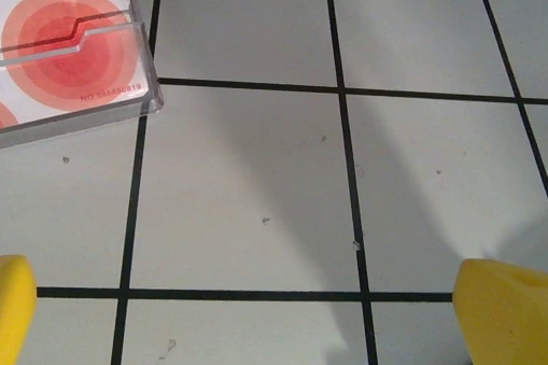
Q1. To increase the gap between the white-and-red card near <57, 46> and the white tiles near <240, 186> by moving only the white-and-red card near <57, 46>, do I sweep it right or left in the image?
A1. left

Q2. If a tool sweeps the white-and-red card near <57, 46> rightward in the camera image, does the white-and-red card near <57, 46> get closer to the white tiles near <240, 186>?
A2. yes

